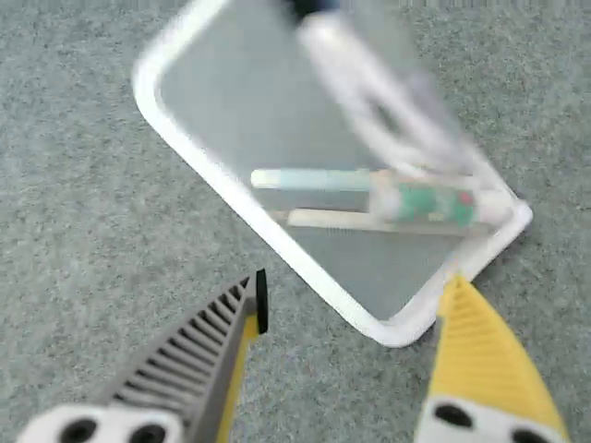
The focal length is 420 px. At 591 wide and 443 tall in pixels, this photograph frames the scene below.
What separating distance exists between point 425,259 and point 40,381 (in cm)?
24.2

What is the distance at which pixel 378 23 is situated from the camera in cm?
31.3

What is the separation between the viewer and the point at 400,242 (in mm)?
266

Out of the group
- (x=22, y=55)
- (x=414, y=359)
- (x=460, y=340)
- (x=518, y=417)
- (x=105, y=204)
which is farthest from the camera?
(x=22, y=55)

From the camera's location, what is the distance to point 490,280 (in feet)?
0.852

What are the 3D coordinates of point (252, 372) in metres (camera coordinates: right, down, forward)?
(-0.020, 0.092, 0.247)

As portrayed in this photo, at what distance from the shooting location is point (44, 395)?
246 mm

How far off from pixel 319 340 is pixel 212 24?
0.780ft

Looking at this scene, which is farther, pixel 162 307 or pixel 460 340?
pixel 162 307

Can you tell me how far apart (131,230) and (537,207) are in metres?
0.262

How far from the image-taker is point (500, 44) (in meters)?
0.306

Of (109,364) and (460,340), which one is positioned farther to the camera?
(109,364)

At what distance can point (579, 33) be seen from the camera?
30.8 centimetres

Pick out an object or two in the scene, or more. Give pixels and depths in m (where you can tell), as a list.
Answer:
- pale teal pen (309, 178): 0.276 m
- white pen (369, 92)
- cream stick (332, 221): 0.270 m

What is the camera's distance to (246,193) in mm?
275

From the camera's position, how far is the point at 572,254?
26.3 centimetres

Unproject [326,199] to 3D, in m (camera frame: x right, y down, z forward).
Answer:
(0.026, -0.010, 0.272)

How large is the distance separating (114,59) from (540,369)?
347 millimetres
